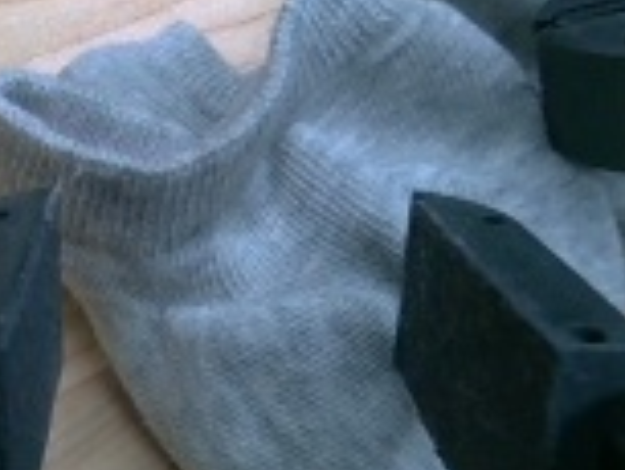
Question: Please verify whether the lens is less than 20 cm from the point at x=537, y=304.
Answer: Yep

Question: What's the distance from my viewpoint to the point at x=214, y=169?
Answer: That's 10.3 cm.

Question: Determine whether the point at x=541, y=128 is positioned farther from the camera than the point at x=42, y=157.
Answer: Yep

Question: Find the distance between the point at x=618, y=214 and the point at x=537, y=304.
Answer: Roughly 9.0 cm.

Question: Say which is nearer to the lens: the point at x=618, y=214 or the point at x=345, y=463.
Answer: The nearer one is the point at x=345, y=463.

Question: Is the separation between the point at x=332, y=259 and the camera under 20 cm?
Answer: Yep

